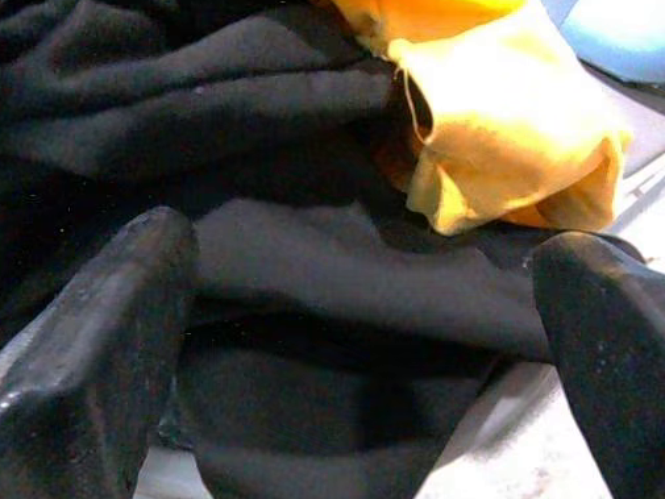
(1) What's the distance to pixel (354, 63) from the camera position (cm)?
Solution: 16.6
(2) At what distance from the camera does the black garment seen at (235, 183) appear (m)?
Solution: 0.159
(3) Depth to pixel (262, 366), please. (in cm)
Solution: 18.2
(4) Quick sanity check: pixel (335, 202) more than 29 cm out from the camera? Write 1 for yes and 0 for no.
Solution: 0
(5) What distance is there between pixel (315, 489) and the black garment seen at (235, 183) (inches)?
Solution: 4.0
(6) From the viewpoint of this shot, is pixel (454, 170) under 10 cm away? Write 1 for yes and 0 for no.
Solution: 0
